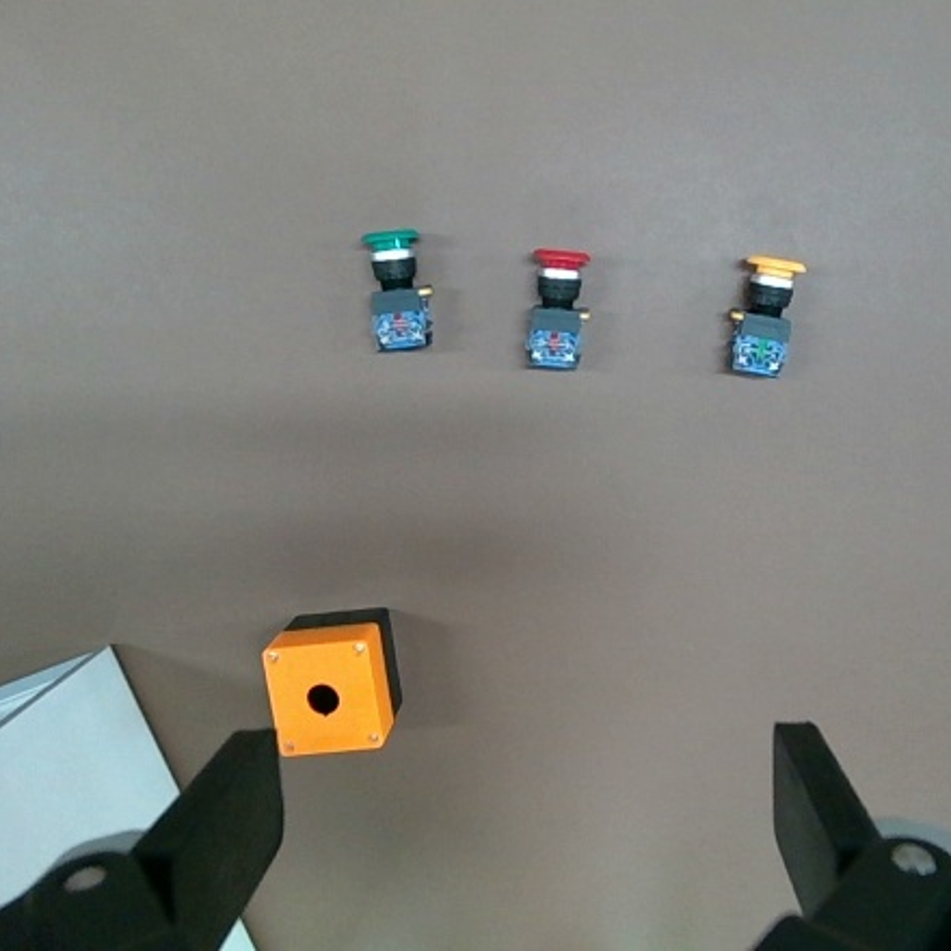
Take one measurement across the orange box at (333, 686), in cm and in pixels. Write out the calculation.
Physical span ≈ 9.4 cm
Opposite edges: (323, 615), (342, 750)
Span in the image = √((342 − 323)² + (750 − 615)²) = 136 px
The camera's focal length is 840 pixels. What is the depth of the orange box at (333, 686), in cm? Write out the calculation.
Distance = focal length × physical span ÷ span in the image = 840 × 9.4 ÷ 136 = 58.1 cm
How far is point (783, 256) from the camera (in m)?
0.569
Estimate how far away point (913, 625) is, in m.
0.611
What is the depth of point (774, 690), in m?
0.621
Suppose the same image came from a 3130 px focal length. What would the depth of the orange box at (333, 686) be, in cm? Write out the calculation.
Distance = focal length × physical span ÷ span in the image = 3130 × 9.4 ÷ 136 = 216.3 cm
